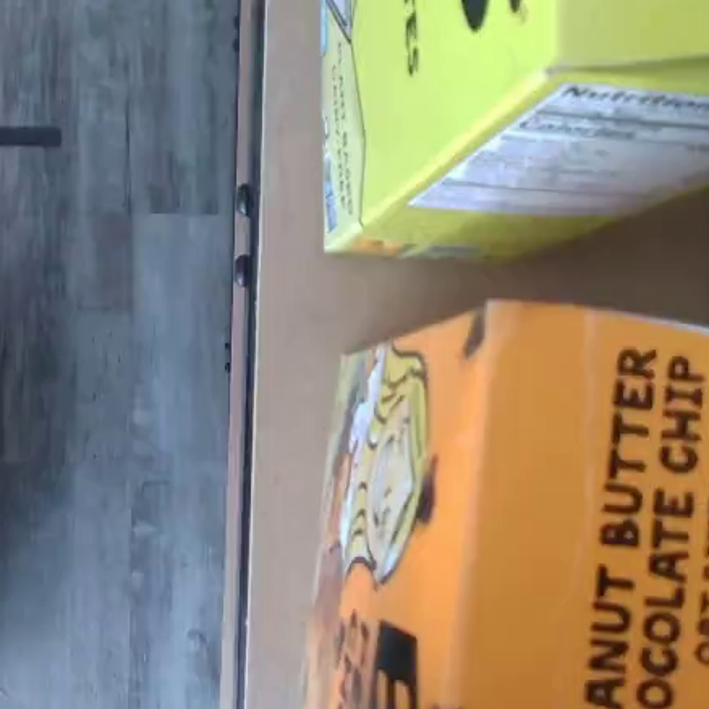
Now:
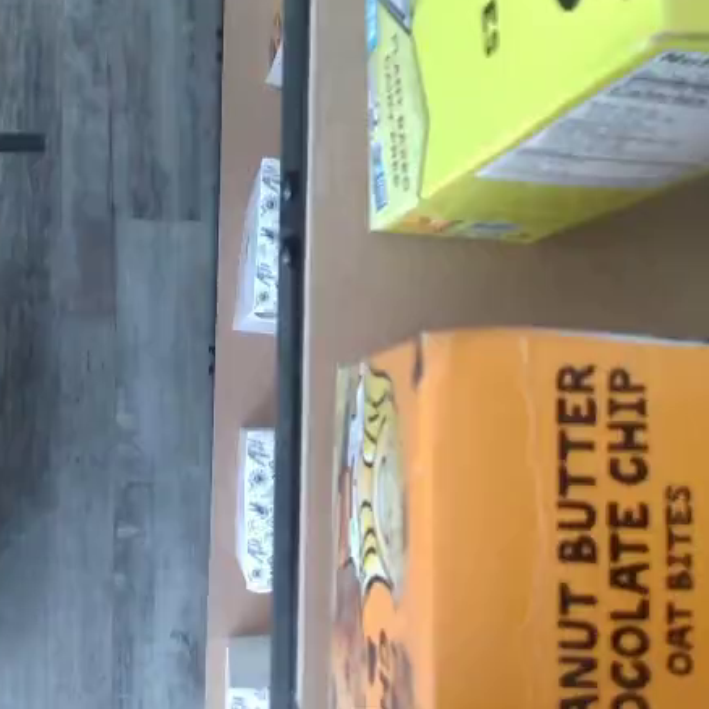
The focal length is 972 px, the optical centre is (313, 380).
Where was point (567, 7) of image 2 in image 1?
[474, 27]
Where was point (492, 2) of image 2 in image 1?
[413, 15]
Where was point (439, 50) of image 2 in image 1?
[372, 64]
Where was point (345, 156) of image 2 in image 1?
[299, 171]
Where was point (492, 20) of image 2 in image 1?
[413, 35]
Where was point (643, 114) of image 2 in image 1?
[567, 147]
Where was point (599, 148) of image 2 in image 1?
[531, 179]
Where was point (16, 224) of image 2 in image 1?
[33, 219]
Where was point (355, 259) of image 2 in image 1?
[309, 283]
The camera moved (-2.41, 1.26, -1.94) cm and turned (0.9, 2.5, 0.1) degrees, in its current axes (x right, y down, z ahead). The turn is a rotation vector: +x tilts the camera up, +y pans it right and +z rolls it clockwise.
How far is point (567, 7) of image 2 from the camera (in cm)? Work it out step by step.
Match in image 1: (474, 27)
Lens distortion: small
Corrected for the turn = (474, 27) rotated by (-0.9, -2.5, -0.1) degrees = (429, 46)
Shift in x = 429 - 567 = -138 px
Pixels from centre = 429 - 313 = 116 px
Depth = (focal length * move right - pixels from centre * move ahead) / shift = (972 * (-2.41) - 116 * (-1.94)) / (-138) = (-2342.52 - (-225.04)) / (-138) = -2117.48 / (-138) = 15.3 cm
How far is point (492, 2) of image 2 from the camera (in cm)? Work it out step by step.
Match in image 1: (413, 15)
Lens distortion: small
Corrected for the turn = (413, 15) rotated by (-0.9, -2.5, -0.1) degrees = (369, 33)
Shift in x = 369 - 492 = -123 px
Pixels from centre = 369 - 313 = 56 px
Depth = (focal length * move right - pixels from centre * move ahead) / shift = (972 * (-2.41) - 56 * (-1.94)) / (-123) = (-2342.52 - (-108.64)) / (-123) = -2233.88 / (-123) = 18.2 cm
